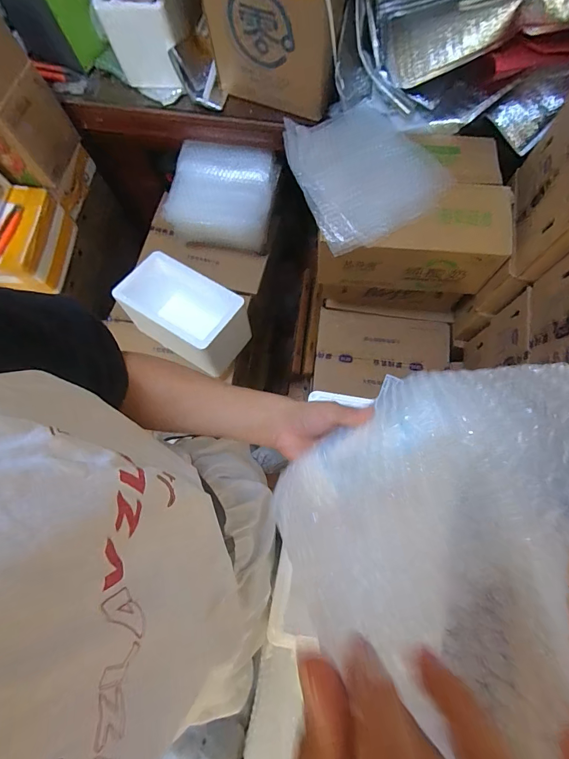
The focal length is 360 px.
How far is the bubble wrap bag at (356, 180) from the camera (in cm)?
77.6
